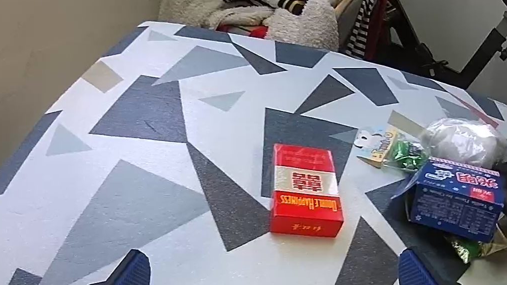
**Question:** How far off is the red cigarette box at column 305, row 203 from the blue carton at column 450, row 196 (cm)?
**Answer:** 12.4 cm.

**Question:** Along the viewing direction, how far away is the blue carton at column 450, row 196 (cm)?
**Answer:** 22.7 cm.

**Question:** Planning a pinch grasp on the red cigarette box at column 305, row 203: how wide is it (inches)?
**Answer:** 2.2 in.

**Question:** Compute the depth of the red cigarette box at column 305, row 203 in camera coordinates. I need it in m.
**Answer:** 0.240 m.

